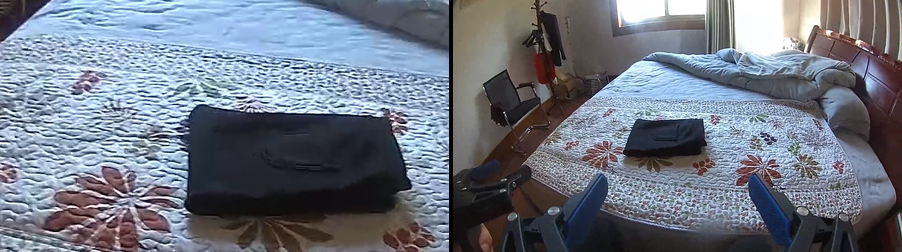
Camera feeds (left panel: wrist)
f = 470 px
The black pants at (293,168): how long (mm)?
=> 317
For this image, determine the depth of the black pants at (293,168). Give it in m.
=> 0.650
